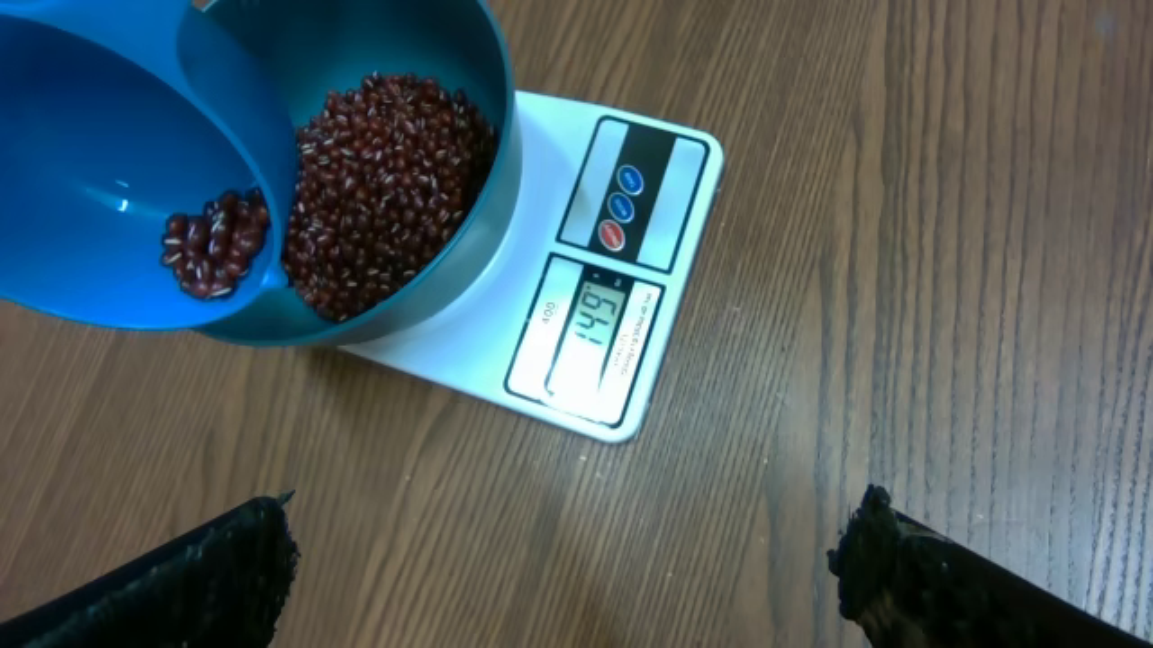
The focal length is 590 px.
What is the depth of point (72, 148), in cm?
20.4
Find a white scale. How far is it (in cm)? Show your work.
Pixel: (546, 342)
Endpoints: (489, 399), (587, 105)
Size in the image = √((587 − 489)² + (399 − 105)²) = 310 px
Actual size ≈ 15.0 cm
Distance from the camera = focal length × actual size / size in the image = 590 × 15.0 / 310 = 28.5 cm
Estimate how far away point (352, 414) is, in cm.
29.9
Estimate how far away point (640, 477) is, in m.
0.26
